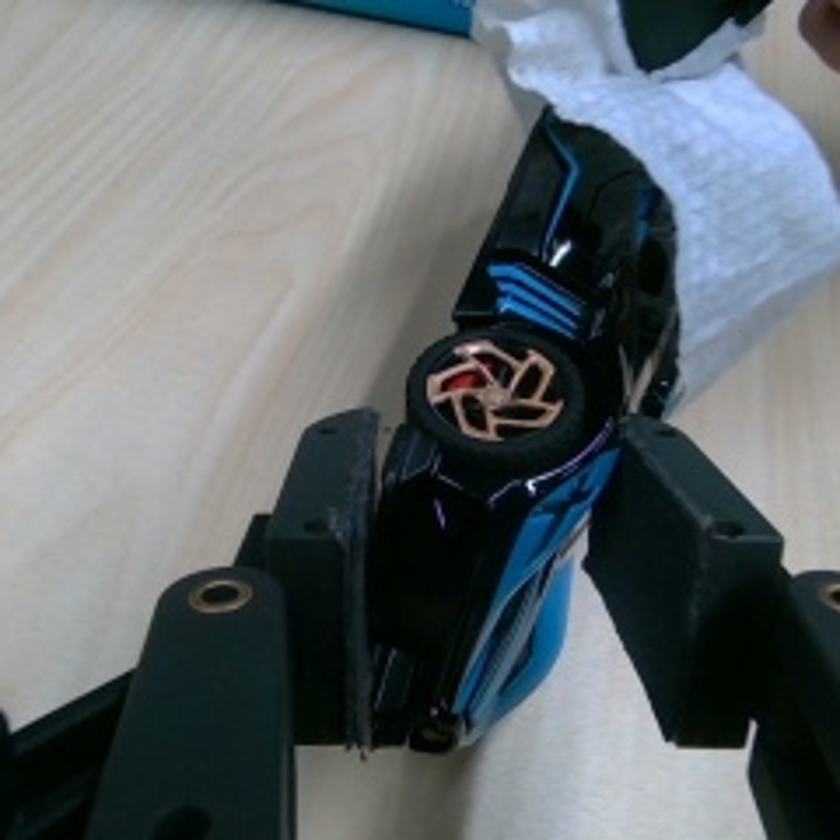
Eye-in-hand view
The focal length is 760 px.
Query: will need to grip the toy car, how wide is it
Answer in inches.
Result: 0.9 inches
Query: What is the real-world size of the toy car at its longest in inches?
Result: 3.3 inches
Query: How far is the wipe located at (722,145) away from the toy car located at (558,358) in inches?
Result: 2.6 inches
